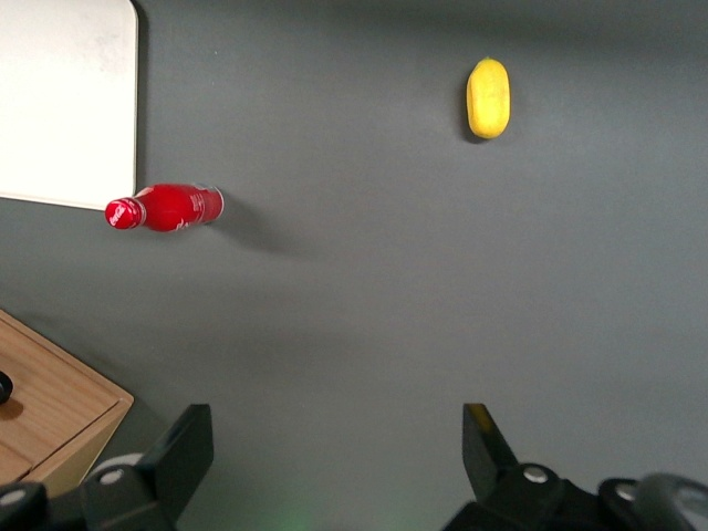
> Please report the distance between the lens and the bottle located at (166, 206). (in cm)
About 42.7 cm from the camera.
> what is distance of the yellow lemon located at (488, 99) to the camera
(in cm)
About 46.7 cm from the camera.
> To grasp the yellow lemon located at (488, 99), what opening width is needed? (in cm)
Looks like 4.8 cm.
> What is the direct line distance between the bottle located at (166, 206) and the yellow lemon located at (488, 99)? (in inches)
Approximately 14.2 in.
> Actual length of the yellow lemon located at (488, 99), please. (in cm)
Roughly 8.8 cm at its longest.
